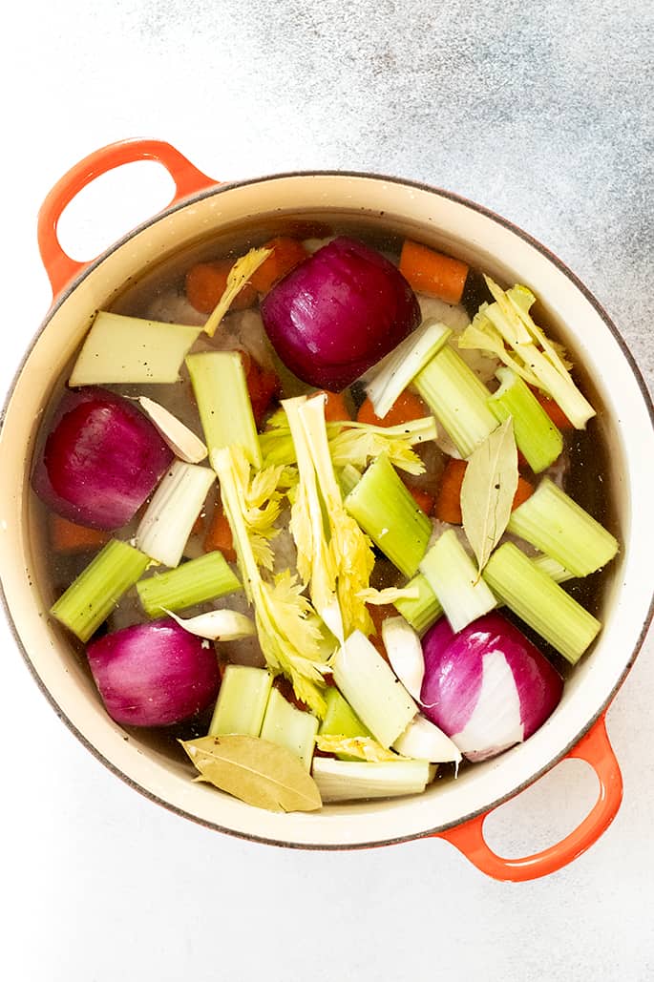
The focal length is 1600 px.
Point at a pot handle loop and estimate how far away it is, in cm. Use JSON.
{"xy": [572, 842], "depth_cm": 65.8}
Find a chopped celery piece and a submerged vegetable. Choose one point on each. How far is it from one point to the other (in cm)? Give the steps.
Chopped celery piece: at (276, 596), depth ~ 68.6 cm
Submerged vegetable: at (340, 313), depth ~ 67.6 cm
Offset in the image plane ~ 12.3 cm
Depth offset = 68.6 - 67.6 = 1.0 cm
Straight-line distance = sqrt(offset in the image plane**2 + depth offset**2) = sqrt(12.3**2 + 1.0**2) = 12.3 cm
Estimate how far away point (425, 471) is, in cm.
70.4
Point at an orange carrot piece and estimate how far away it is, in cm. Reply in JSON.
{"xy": [453, 492], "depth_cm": 70.2}
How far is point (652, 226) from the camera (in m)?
0.731
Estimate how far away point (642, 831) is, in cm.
74.4
